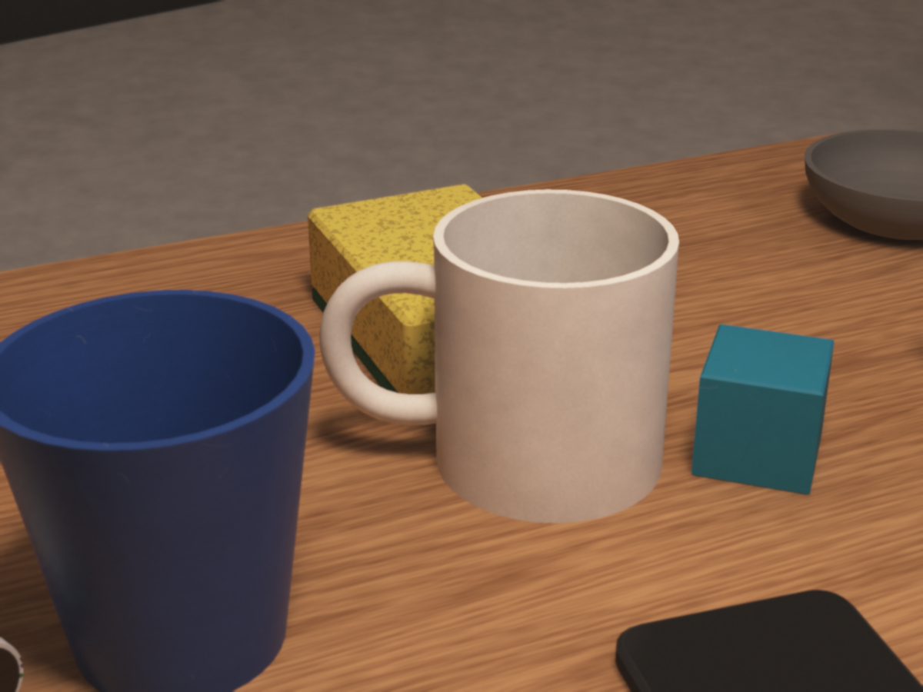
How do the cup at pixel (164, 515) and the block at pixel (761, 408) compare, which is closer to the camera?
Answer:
the cup
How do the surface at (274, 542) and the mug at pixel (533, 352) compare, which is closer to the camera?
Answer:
the surface at (274, 542)
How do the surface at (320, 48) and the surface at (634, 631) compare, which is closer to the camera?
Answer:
the surface at (634, 631)
